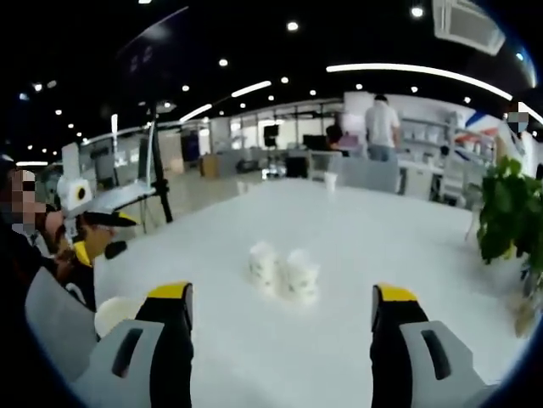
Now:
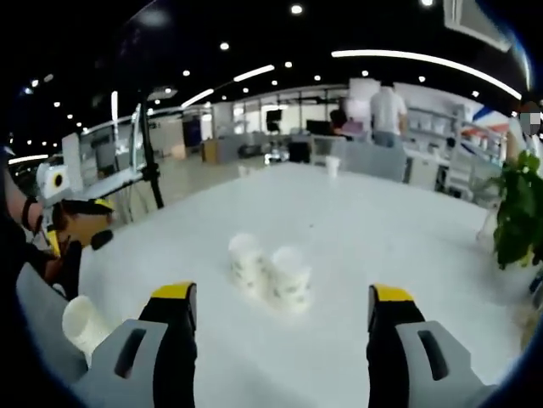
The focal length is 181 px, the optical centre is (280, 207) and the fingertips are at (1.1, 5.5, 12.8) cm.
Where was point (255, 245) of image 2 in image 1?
[272, 249]
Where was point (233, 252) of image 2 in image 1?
[254, 255]
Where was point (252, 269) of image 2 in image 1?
[269, 270]
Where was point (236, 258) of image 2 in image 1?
[256, 261]
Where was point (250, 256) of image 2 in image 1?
[268, 258]
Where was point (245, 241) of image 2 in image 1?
[264, 247]
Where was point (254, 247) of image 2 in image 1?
[271, 251]
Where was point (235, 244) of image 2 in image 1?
[256, 249]
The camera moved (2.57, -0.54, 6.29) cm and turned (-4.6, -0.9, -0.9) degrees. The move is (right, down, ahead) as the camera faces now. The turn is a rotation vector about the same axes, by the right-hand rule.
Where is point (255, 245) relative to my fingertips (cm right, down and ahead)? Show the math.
Same point in image 1: (272, 249)
Lens distortion: small
With the camera's turn undone = (272, 249) rotated by (4.6, 0.9, 0.9) degrees = (274, 234)
Shift in x = 274 − 255 = 19 px
Pixels from centre = 274 − 280 = -6 px
Depth = (focal length × move right − pixels from centre × move ahead) ÷ shift = (181 × 2.57 − (-6) × 6.29) ÷ 19 = (465.17 − (-37.74)) ÷ 19 = 502.91 ÷ 19 = 26.5 cm
Right of the camera = (x − centre x) × depth ÷ focal length = (255 − 280) × 26.5 ÷ 181 = -3.7 cm
Down from the camera = (y − centre y) × depth ÷ focal length = (245 − 207) × 26.5 ÷ 181 = 5.6 cm
From the fingertips = (right, down, depth) − fingertips = (-3.7, 5.6, 26.5) − (1.1, 5.5, 12.8) = (-4.8, 0.1, 13.7) cm
Between the fingers? no
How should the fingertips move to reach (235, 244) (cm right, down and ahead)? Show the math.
Same point in image 1: (256, 249)
Lens distortion: small
With the camera's turn undone = (256, 249) rotated by (4.6, 0.9, 0.9) degrees = (259, 234)
Shift in x = 259 − 235 = 24 px
Pixels from centre = 259 − 280 = -21 px
Depth = (focal length × move right − pixels from centre × move ahead) ÷ shift = (181 × 2.57 − (-21) × 6.29) ÷ 24 = (465.17 − (-132.09)) ÷ 24 = 597.26 ÷ 24 = 24.9 cm
Right of the camera ≈ -6.4 cm
Down from the camera ≈ 5.3 cm
From the fingertips = (right, down, depth) − fingertips = (-6.4, 5.3, 24.9) − (1.1, 5.5, 12.8) = (-7.5, -0.2, 12.1) cm
Between the fingers? no
